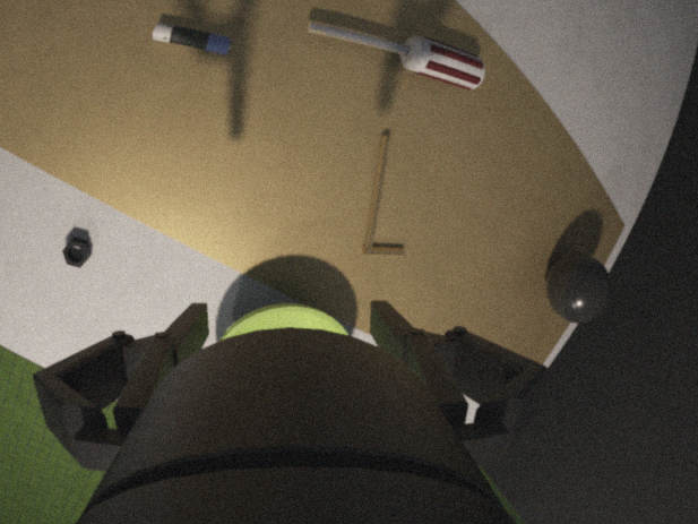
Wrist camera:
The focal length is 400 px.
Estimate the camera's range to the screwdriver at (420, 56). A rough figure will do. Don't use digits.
two hundred twenty-one millimetres
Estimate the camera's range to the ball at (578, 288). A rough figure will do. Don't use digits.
three hundred fourteen millimetres
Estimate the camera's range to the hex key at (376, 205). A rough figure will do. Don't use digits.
two hundred sixty-five millimetres
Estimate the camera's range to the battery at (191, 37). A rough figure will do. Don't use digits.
one hundred eighty-two millimetres
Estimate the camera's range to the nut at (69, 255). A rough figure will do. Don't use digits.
two hundred one millimetres
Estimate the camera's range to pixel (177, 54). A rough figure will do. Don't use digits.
one hundred ninety-one millimetres
